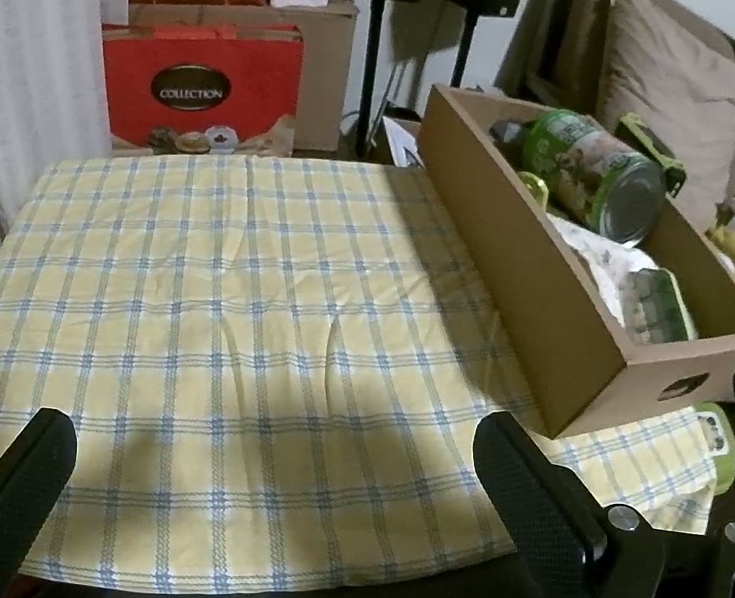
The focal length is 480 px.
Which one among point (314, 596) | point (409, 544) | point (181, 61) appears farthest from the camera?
point (181, 61)

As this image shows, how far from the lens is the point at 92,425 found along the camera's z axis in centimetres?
24.2

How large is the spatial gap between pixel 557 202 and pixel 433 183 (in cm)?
14.0

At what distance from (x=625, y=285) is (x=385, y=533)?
0.298 metres

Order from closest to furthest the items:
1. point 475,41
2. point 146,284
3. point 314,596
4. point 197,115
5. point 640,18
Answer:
point 314,596 < point 146,284 < point 197,115 < point 640,18 < point 475,41

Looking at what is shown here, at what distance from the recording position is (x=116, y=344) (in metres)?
0.285

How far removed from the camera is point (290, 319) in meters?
0.332

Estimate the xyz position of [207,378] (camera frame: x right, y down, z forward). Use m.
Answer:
(-0.098, 0.050, 0.284)

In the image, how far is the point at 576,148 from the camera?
0.445 m

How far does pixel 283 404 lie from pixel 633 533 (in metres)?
0.239

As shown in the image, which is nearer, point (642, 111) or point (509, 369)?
point (509, 369)

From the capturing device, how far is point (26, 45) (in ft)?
1.072

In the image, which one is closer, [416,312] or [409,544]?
[409,544]

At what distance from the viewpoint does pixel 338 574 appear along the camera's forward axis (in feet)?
0.716

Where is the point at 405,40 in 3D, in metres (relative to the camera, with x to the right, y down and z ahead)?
(0.119, -0.633, 1.069)

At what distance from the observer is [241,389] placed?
0.284 m

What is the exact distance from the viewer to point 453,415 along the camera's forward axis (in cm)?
30.6

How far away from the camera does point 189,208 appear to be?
0.393 meters

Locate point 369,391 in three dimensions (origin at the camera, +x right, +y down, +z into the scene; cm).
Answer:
(0.2, 5.9, 30.6)

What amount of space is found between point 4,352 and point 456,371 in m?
0.315

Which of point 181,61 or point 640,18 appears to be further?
point 640,18

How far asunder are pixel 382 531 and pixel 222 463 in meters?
0.097

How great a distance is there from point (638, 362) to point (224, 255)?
0.303 meters
